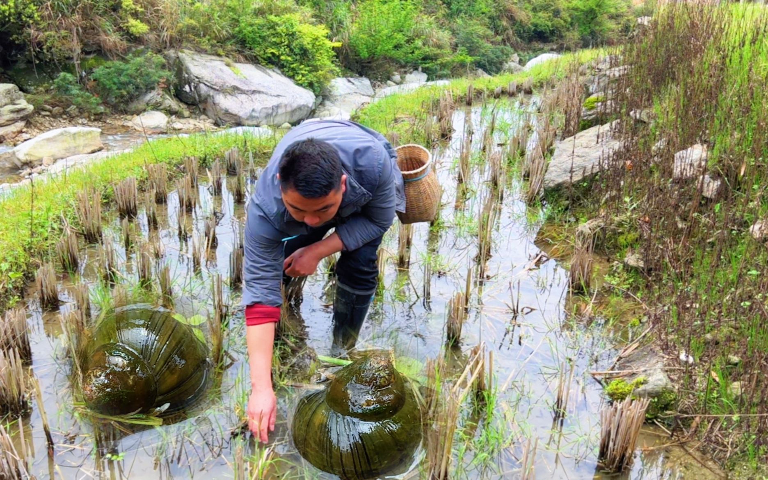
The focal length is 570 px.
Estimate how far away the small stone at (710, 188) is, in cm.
434.0
